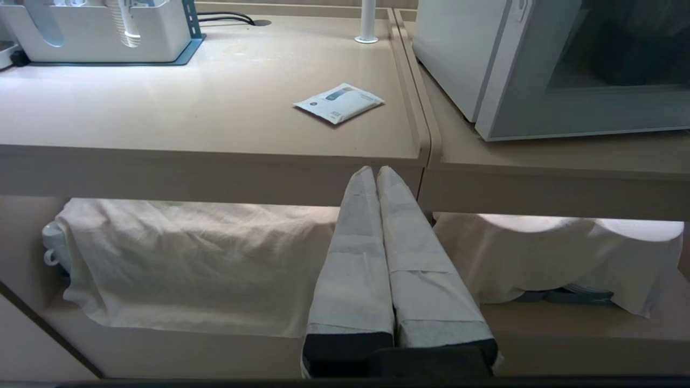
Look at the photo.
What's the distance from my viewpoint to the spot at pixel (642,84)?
21.4 inches

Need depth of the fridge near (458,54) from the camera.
21.7 inches

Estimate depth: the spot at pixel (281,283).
31.6 inches

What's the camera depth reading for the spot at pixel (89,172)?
19.9 inches

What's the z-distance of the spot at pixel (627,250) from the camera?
28.7 inches

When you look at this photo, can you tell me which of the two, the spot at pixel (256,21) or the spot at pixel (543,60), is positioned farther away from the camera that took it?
the spot at pixel (256,21)

